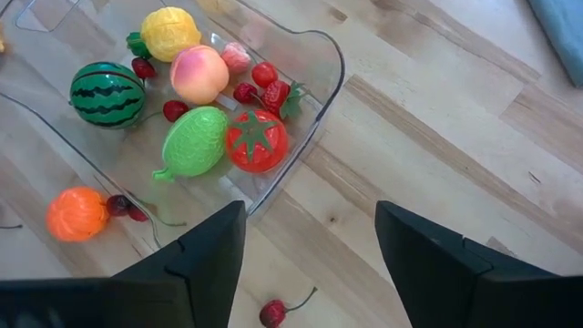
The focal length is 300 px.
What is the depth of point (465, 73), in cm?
27.6
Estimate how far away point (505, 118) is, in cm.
26.4
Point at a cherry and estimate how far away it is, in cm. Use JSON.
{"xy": [273, 312], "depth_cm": 25.1}
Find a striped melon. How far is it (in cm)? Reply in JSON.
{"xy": [107, 93], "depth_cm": 26.3}
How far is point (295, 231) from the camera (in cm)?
27.4
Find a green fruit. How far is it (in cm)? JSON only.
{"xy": [193, 140], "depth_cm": 25.3}
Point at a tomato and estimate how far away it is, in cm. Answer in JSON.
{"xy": [257, 140], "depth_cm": 23.8}
